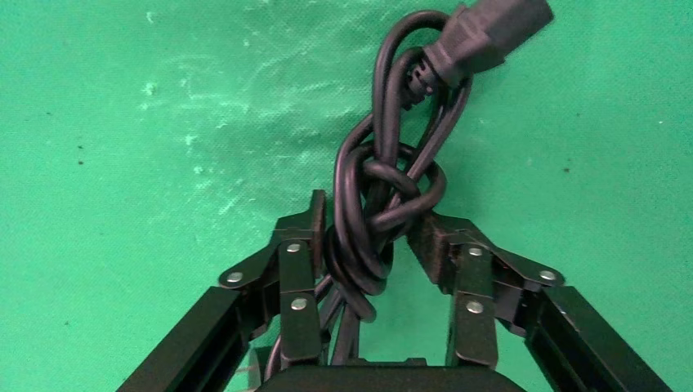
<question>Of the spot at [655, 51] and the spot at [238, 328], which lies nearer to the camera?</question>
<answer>The spot at [238, 328]</answer>
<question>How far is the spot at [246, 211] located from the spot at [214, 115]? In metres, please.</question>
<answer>0.049 meters</answer>
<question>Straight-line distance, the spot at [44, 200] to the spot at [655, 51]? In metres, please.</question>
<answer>0.300 meters</answer>
